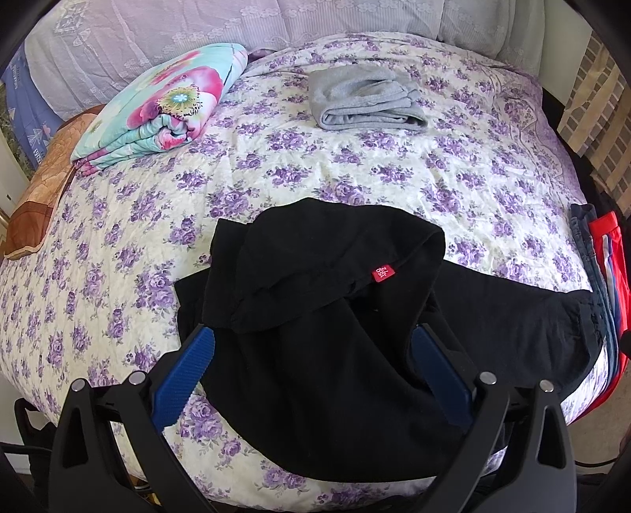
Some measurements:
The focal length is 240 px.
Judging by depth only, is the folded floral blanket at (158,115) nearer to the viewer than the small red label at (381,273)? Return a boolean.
False
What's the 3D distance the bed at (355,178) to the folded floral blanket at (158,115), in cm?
39 centimeters
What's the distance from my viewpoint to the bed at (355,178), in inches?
13 inches
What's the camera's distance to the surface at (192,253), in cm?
28 centimeters
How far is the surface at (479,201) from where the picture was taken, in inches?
12 inches
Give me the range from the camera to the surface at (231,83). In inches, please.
19 inches
